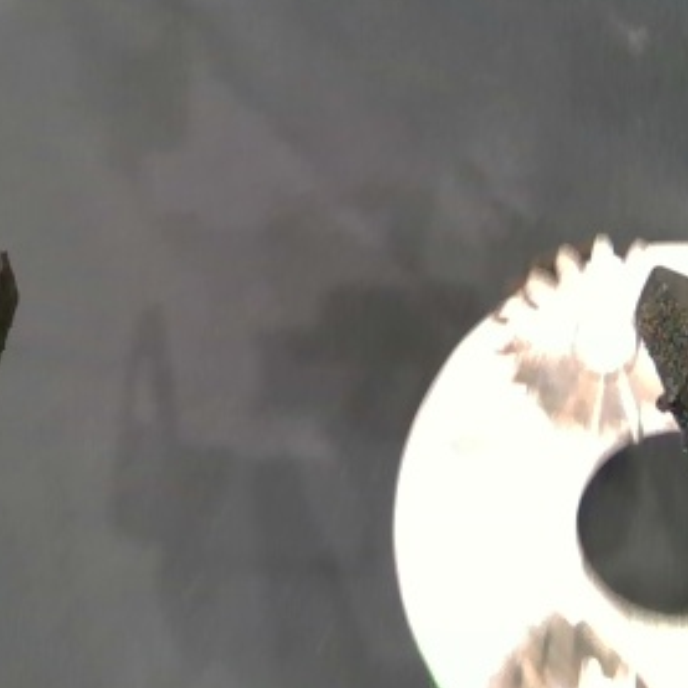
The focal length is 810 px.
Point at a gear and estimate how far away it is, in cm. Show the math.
Pixel: (584, 363)
Edges: (565, 246), (587, 428)
Size in pixels = √((587 − 565)² + (428 − 246)²) = 183 px
Physical size ≈ 4.6 cm
Depth = focal length × physical size / size in pixels = 810 × 4.6 / 183 = 20.4 cm
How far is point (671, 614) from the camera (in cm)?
19.9
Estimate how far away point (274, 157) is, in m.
0.211
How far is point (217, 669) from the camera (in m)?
0.209
